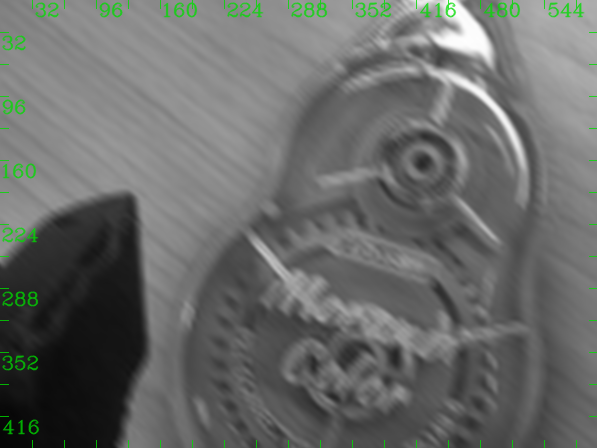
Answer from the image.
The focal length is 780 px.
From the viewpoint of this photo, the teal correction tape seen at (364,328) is 0.11 meters away.
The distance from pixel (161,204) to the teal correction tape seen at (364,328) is 0.04 meters.
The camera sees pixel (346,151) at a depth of 0.11 meters.
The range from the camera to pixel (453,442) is 0.11 meters.
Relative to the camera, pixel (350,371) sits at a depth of 0.11 meters.
